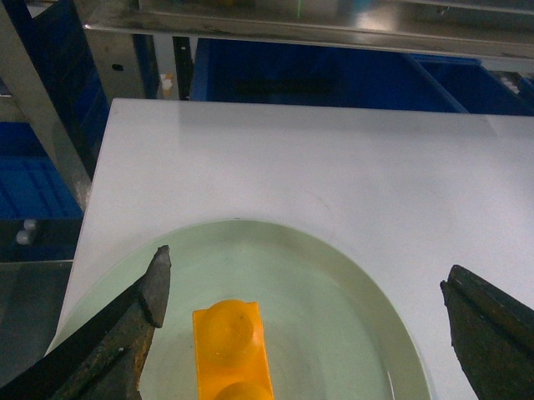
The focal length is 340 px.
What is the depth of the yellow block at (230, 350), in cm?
13.2
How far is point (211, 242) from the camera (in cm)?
20.2
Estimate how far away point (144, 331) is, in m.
0.09
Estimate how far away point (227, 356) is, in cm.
12.6
